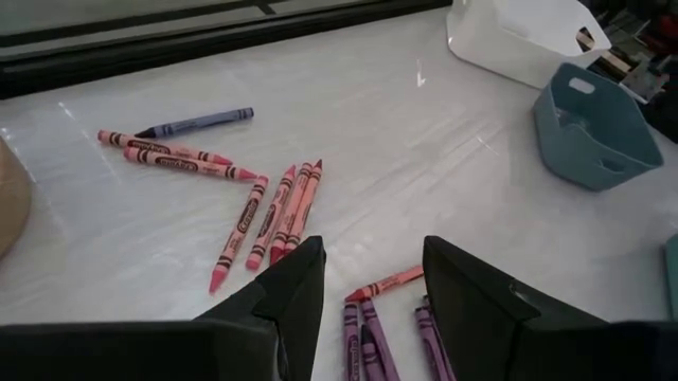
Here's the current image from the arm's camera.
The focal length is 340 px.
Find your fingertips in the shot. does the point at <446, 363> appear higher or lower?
Lower.
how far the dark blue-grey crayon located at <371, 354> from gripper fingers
~119 mm.
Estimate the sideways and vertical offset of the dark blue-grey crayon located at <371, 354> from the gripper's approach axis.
Right: 7 mm, down: 103 mm.
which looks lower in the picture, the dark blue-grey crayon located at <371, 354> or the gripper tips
The dark blue-grey crayon located at <371, 354>.
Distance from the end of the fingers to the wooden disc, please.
~203 mm.
